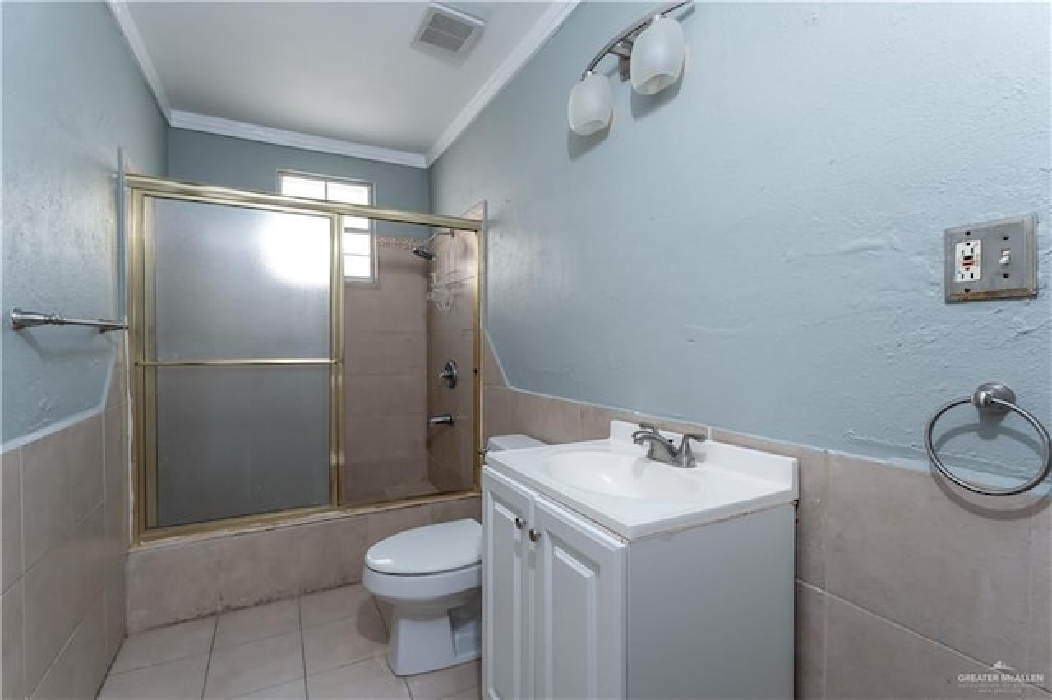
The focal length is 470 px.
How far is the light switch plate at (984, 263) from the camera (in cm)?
75.3
